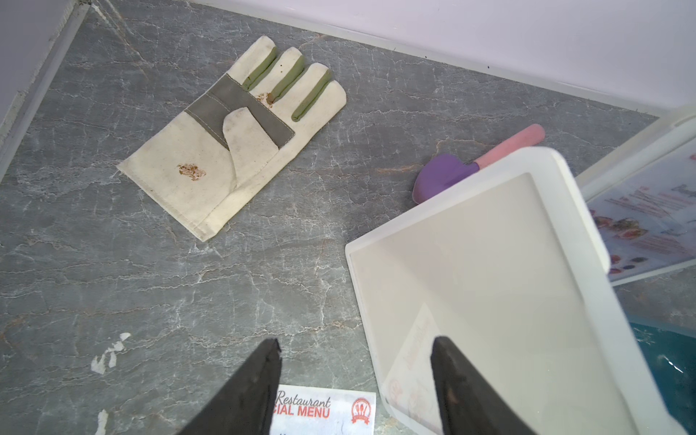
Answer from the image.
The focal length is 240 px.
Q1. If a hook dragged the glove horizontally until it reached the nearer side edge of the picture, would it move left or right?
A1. left

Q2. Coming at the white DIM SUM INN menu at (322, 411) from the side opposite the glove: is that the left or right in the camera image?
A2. right

